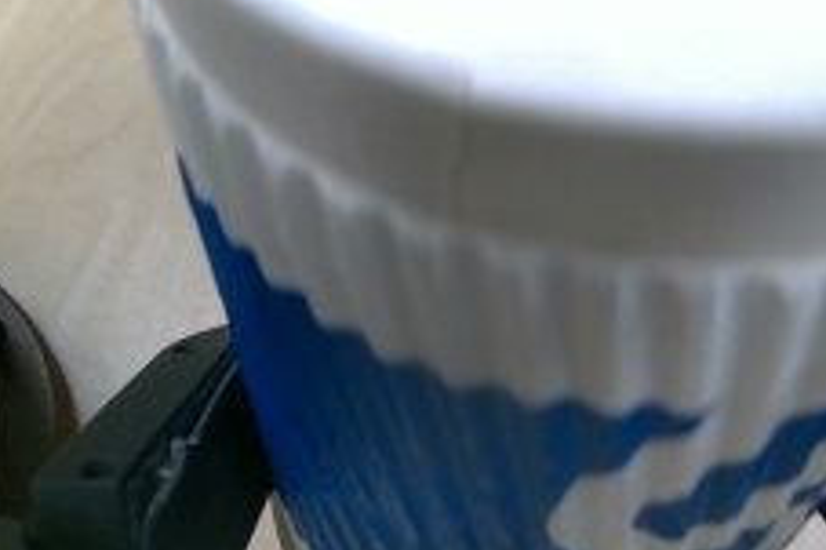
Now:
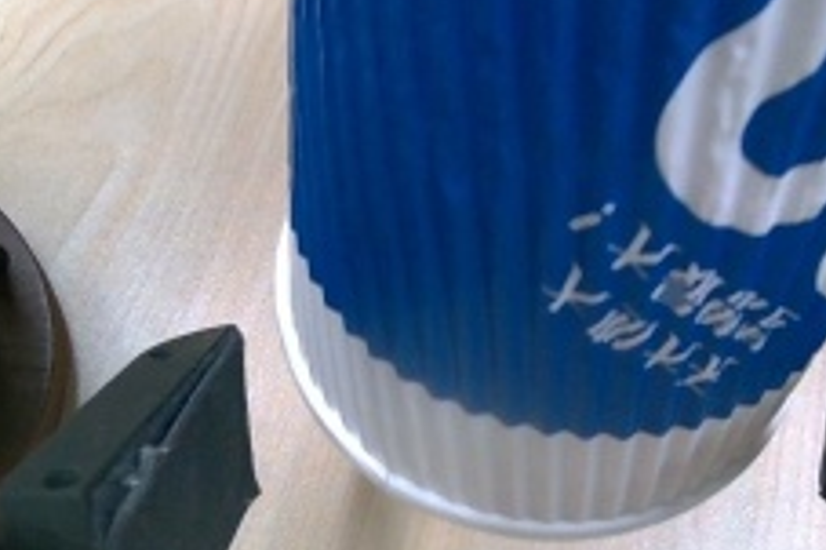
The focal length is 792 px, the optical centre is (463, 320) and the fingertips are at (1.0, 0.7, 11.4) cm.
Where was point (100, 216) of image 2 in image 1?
[96, 276]
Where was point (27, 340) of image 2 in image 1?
[29, 412]
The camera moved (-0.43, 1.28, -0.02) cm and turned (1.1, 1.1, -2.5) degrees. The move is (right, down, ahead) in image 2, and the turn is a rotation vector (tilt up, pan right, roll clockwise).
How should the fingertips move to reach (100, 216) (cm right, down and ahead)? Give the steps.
Same point in image 1: (96, 276)
Lens distortion: small
With the camera's turn undone = (96, 276) rotated by (-1.1, -1.1, 2.5) degrees = (80, 274)
Disparity in y = 274 - 216 = 58 px
Pixels from centre = 274 - 320 = -46 px
Depth = (focal length * move down - pixels from centre * move ahead) / disparity = (792 * 1.28 - (-46) * (-0.02)) / 58 = (1013.76 - 0.92) / 58 = 1012.84 / 58 = 17.5 cm
Right of the camera = (x - centre x) * depth / focal length = (100 - 463) * 17.5 / 792 = -8.0 cm
Down from the camera = (y - centre y) * depth / focal length = (216 - 320) * 17.5 / 792 = -2.3 cm
From the fingertips = (right, down, depth) - fingertips = (-8.0, -2.3, 17.5) - (1.0, 0.7, 11.4) = (-9.0, -3.0, 6.1) cm
If I closed now, would that point be between the fingertips? no
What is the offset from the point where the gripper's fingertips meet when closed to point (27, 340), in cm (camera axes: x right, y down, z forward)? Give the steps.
Same point in image 1: (29, 412)
Lens distortion: small
With the camera's turn undone = (29, 412) rotated by (-1.1, -1.1, 2.5) degrees = (4, 409)
Disparity in y = 409 - 340 = 69 px
Pixels from centre = 409 - 320 = 89 px
Depth = (focal length * move down - pixels from centre * move ahead) / disparity = (792 * 1.28 - 89 * (-0.02)) / 69 = (1013.76 - (-1.78)) / 69 = 1015.54 / 69 = 14.7 cm
Right of the camera = (x - centre x) * depth / focal length = (27 - 463) * 14.7 / 792 = -8.1 cm
Down from the camera = (y - centre y) * depth / focal length = (340 - 320) * 14.7 / 792 = 0.4 cm
From the fingertips = (right, down, depth) - fingertips = (-8.1, 0.4, 14.7) - (1.0, 0.7, 11.4) = (-9.1, -0.3, 3.3) cm
If I closed now, would that point be between the fingertips? no
